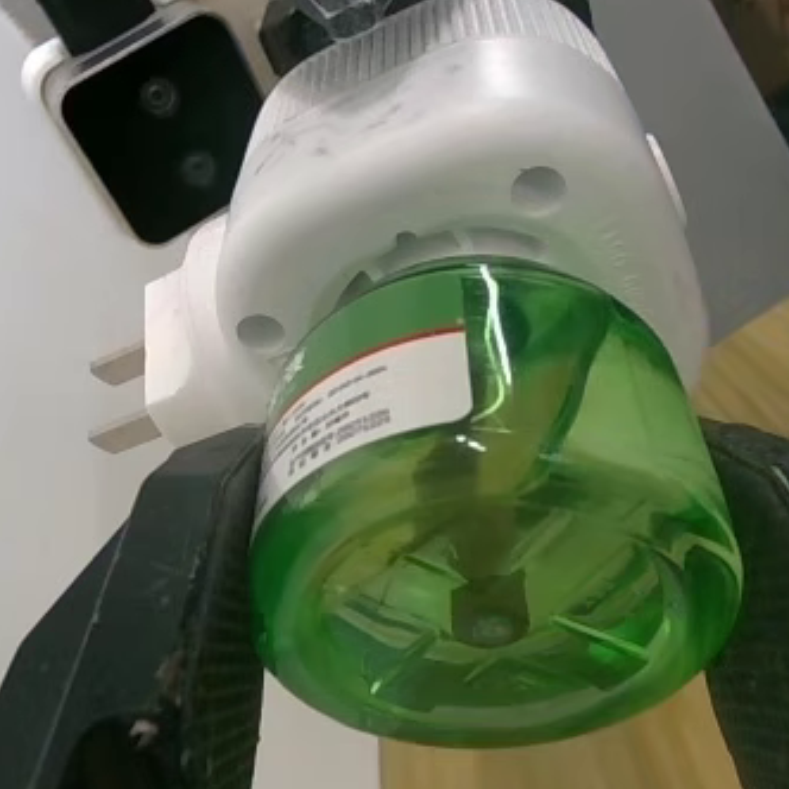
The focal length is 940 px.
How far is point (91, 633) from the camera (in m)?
0.07
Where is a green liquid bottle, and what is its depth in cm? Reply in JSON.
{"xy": [495, 562], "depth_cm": 7.4}
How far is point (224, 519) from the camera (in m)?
0.08
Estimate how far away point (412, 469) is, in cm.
7.0
